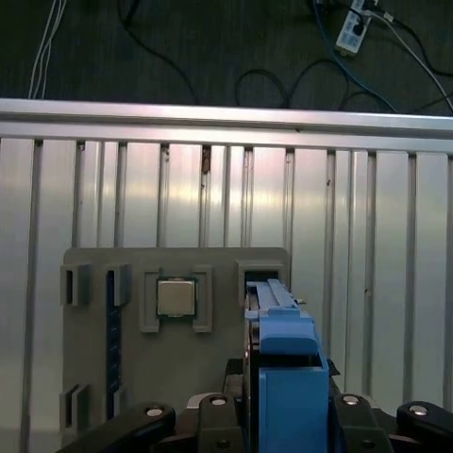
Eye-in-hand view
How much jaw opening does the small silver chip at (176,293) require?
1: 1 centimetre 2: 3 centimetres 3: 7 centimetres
2: 3 centimetres
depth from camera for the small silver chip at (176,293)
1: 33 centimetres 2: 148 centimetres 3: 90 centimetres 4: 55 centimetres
1: 33 centimetres
